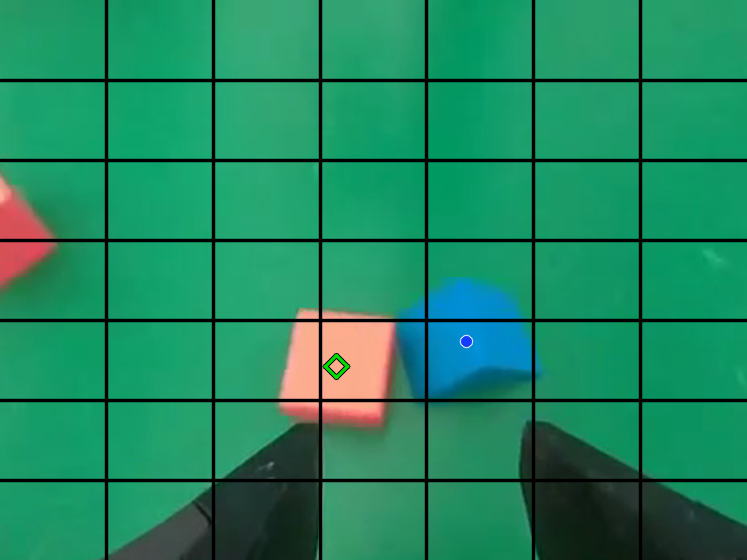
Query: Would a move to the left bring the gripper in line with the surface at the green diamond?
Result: Yes
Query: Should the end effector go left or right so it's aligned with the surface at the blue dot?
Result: right
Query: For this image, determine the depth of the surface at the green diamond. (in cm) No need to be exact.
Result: 18
